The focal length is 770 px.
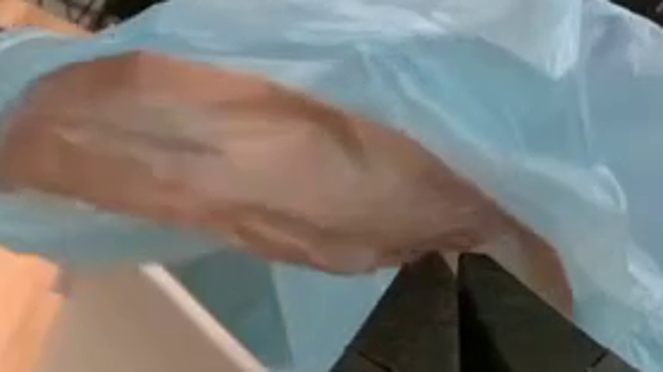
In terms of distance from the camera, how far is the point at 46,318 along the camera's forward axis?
1.741 feet

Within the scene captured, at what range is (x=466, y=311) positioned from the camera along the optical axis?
8.6 centimetres

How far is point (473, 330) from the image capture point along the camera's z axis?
0.273 ft

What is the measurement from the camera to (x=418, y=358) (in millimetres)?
72
